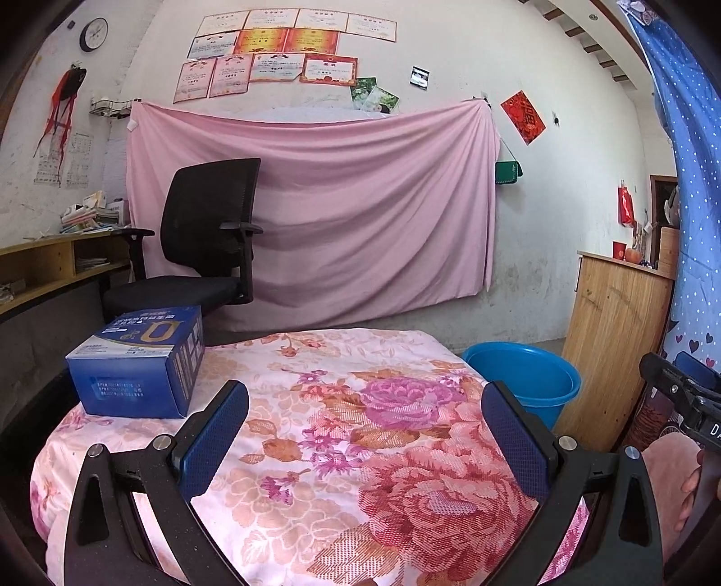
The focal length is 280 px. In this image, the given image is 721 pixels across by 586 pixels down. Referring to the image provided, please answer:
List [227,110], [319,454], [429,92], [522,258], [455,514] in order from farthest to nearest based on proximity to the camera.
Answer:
[522,258] → [429,92] → [227,110] → [319,454] → [455,514]

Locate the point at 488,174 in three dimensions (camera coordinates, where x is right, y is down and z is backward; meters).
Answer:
(0.668, -0.682, -1.236)

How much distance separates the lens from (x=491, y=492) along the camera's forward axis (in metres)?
0.15

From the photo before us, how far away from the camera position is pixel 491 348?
1.918ft

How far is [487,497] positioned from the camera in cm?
14.4

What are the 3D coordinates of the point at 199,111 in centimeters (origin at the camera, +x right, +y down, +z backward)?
(-76.9, -91.5, -90.2)

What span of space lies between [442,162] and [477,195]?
0.819ft

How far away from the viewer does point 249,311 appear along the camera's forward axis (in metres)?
1.15

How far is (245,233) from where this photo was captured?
772 millimetres

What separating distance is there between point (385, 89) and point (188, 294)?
127.5cm

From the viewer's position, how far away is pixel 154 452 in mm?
55

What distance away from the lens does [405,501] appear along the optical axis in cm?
15.0

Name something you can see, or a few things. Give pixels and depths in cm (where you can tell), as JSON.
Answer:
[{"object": "blue box", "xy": [135, 361], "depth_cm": 19.2}, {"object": "wall certificates", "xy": [289, 45]}]

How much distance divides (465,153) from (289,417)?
1.43 m

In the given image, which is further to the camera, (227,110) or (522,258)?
(522,258)

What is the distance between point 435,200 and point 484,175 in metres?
0.34

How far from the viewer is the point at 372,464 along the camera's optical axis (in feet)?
0.63

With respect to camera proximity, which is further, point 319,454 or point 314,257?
point 314,257
